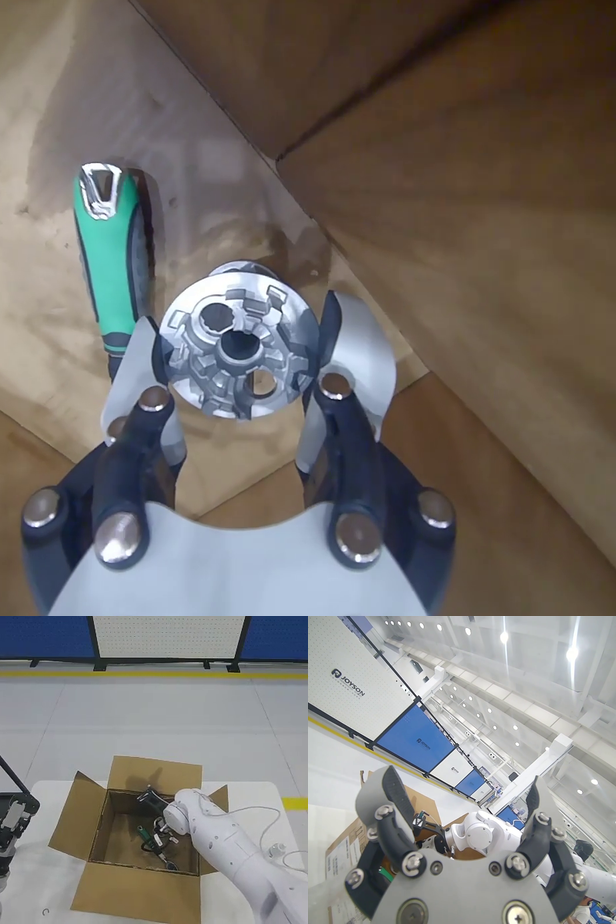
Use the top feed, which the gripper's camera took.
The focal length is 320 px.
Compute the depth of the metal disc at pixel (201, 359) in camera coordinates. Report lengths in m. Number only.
0.109
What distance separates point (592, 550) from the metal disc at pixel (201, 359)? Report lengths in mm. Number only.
139
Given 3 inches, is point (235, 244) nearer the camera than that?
Nope
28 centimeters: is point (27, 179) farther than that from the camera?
Nope
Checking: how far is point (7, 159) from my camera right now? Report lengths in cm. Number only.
12.1
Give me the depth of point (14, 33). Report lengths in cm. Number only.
10.4
